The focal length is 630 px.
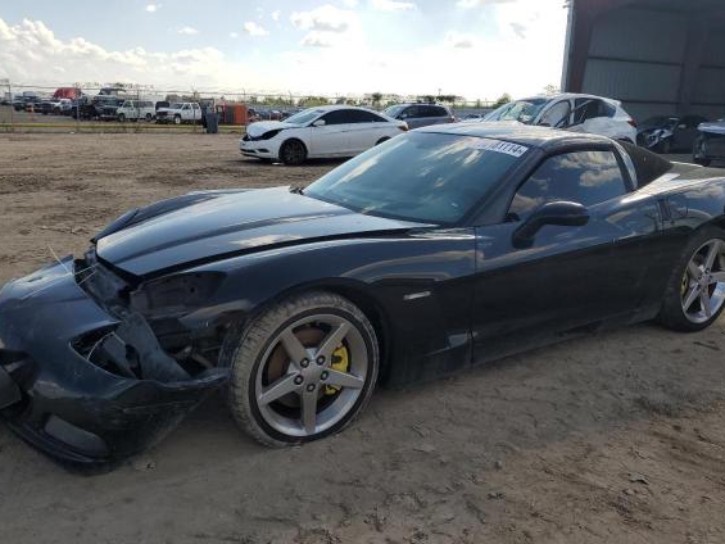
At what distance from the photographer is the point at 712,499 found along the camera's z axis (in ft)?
8.43

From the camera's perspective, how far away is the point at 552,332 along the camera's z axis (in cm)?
355

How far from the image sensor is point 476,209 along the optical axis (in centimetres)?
328

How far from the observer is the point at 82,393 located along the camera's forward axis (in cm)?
234

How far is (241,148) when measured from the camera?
49.1ft

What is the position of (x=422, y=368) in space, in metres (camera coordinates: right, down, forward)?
(0.29, 0.47, 3.09)

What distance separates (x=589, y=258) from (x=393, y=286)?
1.31 metres

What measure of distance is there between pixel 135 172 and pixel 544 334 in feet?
33.8

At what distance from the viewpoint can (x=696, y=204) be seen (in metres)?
4.13

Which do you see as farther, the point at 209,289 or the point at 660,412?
the point at 660,412

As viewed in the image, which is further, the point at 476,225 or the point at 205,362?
the point at 476,225

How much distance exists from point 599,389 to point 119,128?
27.4m

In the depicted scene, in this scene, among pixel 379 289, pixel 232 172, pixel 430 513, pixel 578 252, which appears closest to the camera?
pixel 430 513

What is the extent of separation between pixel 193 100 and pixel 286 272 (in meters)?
45.2

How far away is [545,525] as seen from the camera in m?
2.38

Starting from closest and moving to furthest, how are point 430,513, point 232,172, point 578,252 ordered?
point 430,513
point 578,252
point 232,172

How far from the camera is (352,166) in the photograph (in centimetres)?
415

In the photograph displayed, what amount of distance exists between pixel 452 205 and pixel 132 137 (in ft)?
72.0

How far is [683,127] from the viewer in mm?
20064

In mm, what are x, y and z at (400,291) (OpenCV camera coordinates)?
(177, 92, 2923)

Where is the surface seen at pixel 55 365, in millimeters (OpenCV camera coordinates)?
(-1178, 357, 2432)

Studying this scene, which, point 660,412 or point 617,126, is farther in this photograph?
point 617,126

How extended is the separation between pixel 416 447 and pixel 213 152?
16196mm
